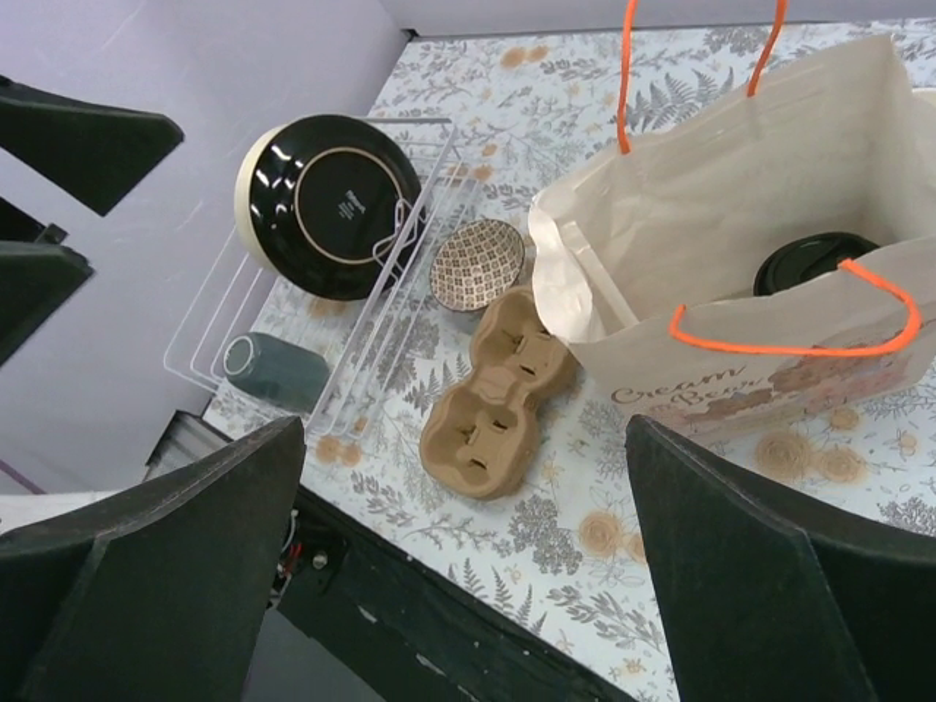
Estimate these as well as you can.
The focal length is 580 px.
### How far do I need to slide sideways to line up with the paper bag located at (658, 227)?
137 millimetres right

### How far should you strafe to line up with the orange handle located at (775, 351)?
155 millimetres right

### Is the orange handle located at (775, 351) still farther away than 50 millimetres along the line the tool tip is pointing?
yes

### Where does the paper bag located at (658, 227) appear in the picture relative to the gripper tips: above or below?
above

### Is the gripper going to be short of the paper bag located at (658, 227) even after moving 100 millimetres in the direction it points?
yes

